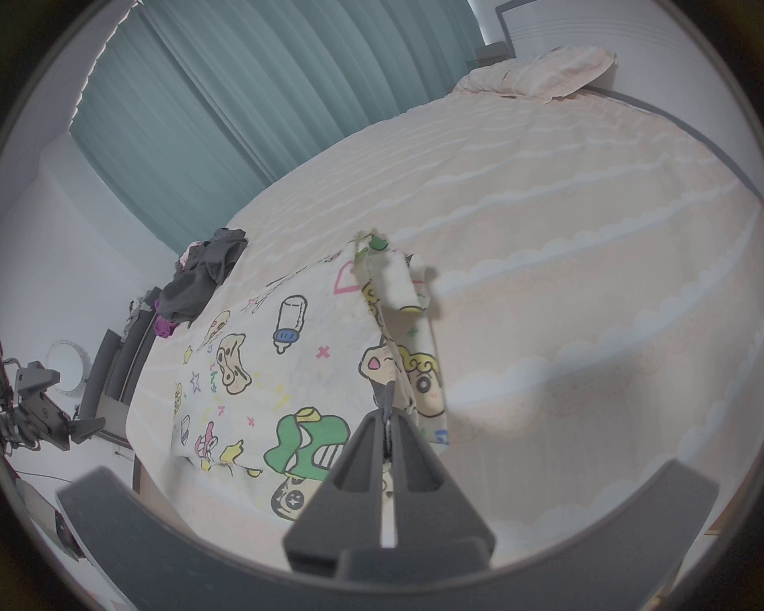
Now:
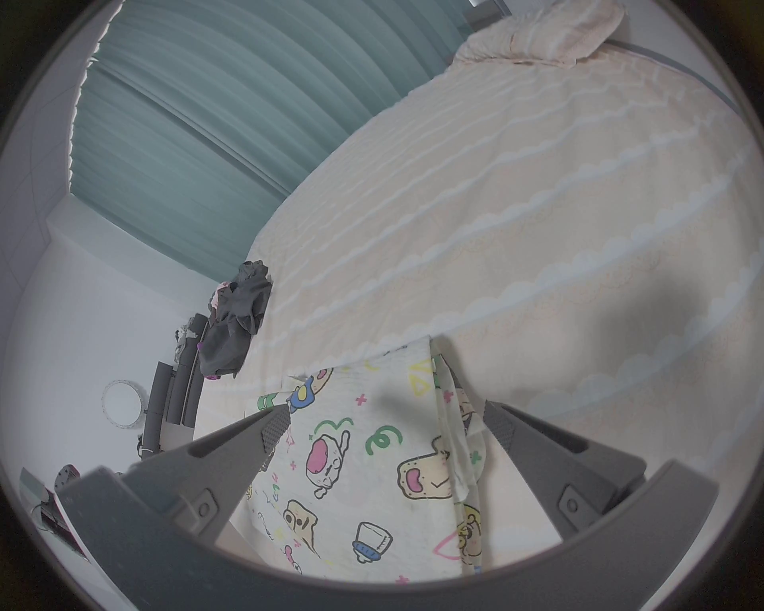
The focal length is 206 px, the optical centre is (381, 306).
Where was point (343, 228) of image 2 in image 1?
[330, 193]
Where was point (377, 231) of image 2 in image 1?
[360, 191]
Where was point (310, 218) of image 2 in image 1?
[298, 192]
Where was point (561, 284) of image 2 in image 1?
[497, 204]
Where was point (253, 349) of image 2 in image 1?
[216, 296]
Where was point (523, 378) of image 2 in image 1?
[468, 252]
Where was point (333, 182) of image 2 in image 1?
[324, 168]
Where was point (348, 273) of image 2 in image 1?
[329, 218]
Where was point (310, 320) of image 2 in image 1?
[285, 254]
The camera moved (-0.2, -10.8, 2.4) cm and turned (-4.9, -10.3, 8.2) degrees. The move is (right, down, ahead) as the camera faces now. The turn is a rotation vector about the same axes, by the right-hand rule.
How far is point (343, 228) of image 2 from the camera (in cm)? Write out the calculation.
In image 1: (330, 193)
Lens distortion: too large to triangulate
Depth by eye ≈ 35.3 cm
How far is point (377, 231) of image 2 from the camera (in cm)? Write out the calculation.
In image 1: (360, 191)
Lens distortion: too large to triangulate
Depth by eye ≈ 27.6 cm
